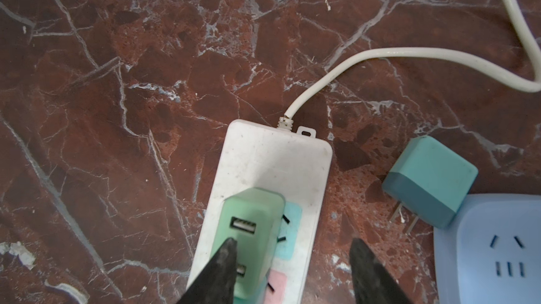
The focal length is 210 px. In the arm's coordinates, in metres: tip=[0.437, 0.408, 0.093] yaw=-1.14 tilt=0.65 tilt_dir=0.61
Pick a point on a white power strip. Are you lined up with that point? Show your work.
White power strip: at (275, 159)
Where the gripper would land, going straight down: (298, 220)
Error right in the image ≈ -0.016 m
Error up in the image ≈ 0.038 m
Image right, in the arm's axes = (cos(yaw), sin(yaw)) = (cos(-1.14), sin(-1.14)) = (0.418, -0.909)
Image up, in the arm's axes = (-sin(yaw), cos(yaw)) = (0.909, 0.418)
Move = error right × image right + error up × image up = -0.016 × (0.418, -0.909) + 0.038 × (0.909, 0.418) = (0.028, 0.030) m
Target = tip + move = (0.437, 0.408) + (0.028, 0.030) = (0.465, 0.438) m
Length of the move = √(0.028² + 0.030²) = 0.041 m
Lined up (within 0.02 m)? 0.041 ≥ 0.02, so no
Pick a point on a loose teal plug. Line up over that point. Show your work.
Loose teal plug: at (430, 182)
Where the gripper would land, going straight down: (298, 220)
Error right in the image ≈ 0.087 m
Error up in the image ≈ 0.023 m
Image right, in the arm's axes = (cos(yaw), sin(yaw)) = (cos(-1.14), sin(-1.14)) = (0.418, -0.909)
Image up, in the arm's axes = (-sin(yaw), cos(yaw)) = (0.909, 0.418)
Move = error right × image right + error up × image up = 0.087 × (0.418, -0.909) + 0.023 × (0.909, 0.418) = (0.057, -0.069) m
Target = tip + move = (0.437, 0.408) + (0.057, -0.069) = (0.494, 0.339) m
Length of the move = √(0.057² + (-0.069)²) = 0.089 m
Lined up before the move (within 0.02 m)? 0.089 ≥ 0.02, so no
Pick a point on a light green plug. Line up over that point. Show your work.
Light green plug: at (249, 231)
Where the gripper would land, going straight down: (298, 220)
Error right in the image ≈ -0.019 m
Error up in the image ≈ 0.005 m, after correcting for the viewing angle (in raw pixels, the point is below the landing spot)
Image right, in the arm's axes = (cos(yaw), sin(yaw)) = (cos(-1.14), sin(-1.14)) = (0.418, -0.909)
Image up, in the arm's axes = (-sin(yaw), cos(yaw)) = (0.909, 0.418)
Move = error right × image right + error up × image up = -0.019 × (0.418, -0.909) + 0.005 × (0.909, 0.418) = (-0.003, 0.019) m
Target = tip + move = (0.437, 0.408) + (-0.003, 0.019) = (0.434, 0.427) m
Length of the move = √((-0.003)² + 0.019²) = 0.019 m
Lined up before the move (within 0.02 m)? 0.019 < 0.02, so yes
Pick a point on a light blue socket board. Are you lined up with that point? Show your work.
Light blue socket board: at (518, 247)
Where the gripper would land, going straight down: (298, 220)
Error right in the image ≈ 0.132 m
Error up in the image ≈ -0.012 m
Image right, in the arm's axes = (cos(yaw), sin(yaw)) = (cos(-1.14), sin(-1.14)) = (0.418, -0.909)
Image up, in the arm's axes = (-sin(yaw), cos(yaw)) = (0.909, 0.418)
Move = error right × image right + error up × image up = 0.132 × (0.418, -0.909) + (-0.012) × (0.909, 0.418) = (0.044, -0.125) m
Target = tip + move = (0.437, 0.408) + (0.044, -0.125) = (0.481, 0.283) m
Length of the move = √(0.044² + (-0.125)²) = 0.133 m
Lined up (within 0.02 m)? 0.133 ≥ 0.02, so no
